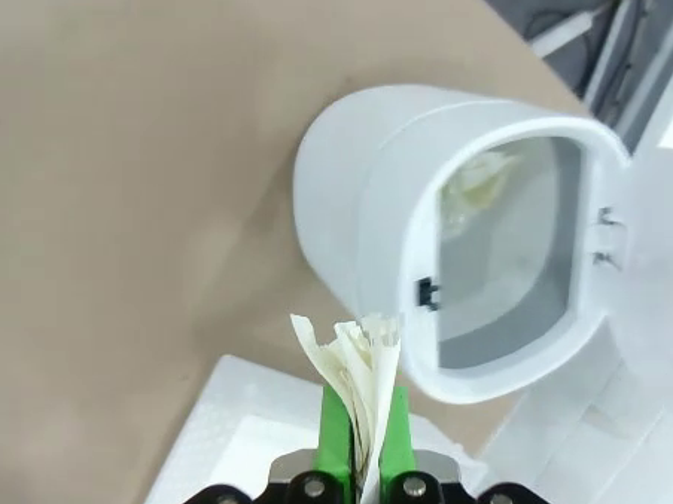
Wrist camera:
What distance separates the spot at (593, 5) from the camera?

139.5 cm.

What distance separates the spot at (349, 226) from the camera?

23.6 cm.

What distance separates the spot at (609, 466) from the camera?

123.3 cm.

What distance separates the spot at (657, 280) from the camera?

21.1 cm.

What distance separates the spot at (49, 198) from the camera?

26.3 cm.

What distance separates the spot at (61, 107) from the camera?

24.9 cm.

